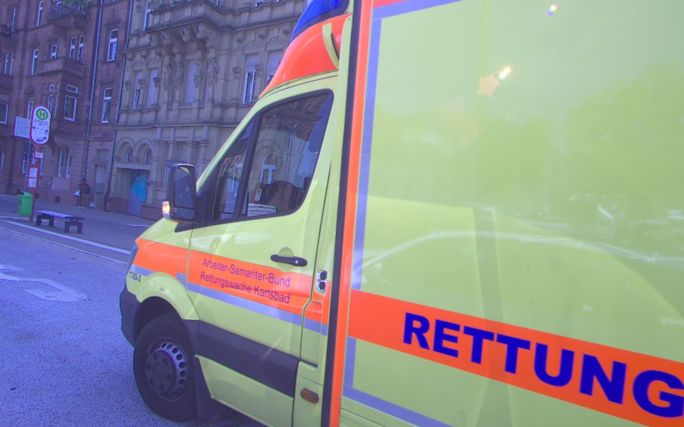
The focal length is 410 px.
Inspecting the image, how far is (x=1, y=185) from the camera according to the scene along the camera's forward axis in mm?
33254

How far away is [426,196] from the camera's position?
4.58ft

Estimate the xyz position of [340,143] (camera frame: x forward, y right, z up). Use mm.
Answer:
(1926, -5, 310)

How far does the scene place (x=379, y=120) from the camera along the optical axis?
1781 mm

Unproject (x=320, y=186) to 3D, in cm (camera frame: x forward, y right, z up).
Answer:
(209, -11, 13)

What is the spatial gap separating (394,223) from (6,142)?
135 ft

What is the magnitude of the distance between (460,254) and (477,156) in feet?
1.47

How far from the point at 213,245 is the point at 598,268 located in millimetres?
2070

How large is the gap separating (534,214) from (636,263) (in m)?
0.38

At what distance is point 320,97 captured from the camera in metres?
2.10

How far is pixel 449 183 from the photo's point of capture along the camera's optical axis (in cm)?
160

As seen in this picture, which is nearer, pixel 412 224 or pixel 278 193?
pixel 412 224

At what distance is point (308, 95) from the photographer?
2126 millimetres

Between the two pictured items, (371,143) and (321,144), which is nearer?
(371,143)

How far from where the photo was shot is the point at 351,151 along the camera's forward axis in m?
1.81

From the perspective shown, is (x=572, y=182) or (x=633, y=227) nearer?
(x=633, y=227)

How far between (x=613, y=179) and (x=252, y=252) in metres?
1.72

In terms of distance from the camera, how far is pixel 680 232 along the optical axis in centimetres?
116

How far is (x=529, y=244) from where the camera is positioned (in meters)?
1.20

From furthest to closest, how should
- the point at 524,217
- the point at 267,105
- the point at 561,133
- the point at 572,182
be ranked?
the point at 267,105, the point at 524,217, the point at 572,182, the point at 561,133

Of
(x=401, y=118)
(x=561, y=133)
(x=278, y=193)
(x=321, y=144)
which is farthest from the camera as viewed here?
(x=278, y=193)

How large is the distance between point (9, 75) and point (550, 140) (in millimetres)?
43830

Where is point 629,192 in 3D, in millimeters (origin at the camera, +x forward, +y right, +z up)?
(1242, 896, 64)
